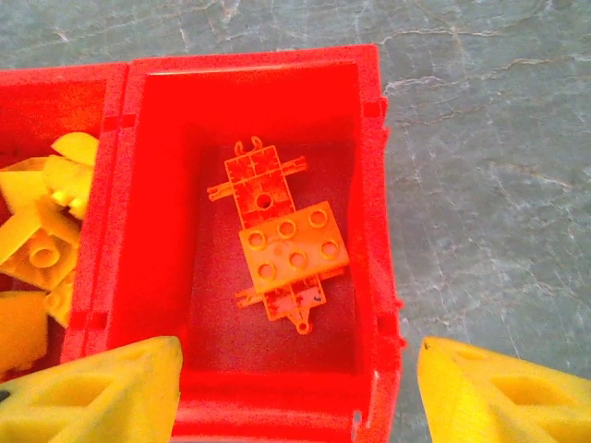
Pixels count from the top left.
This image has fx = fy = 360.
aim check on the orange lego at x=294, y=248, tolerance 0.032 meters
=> yes
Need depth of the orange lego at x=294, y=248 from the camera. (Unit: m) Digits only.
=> 0.174
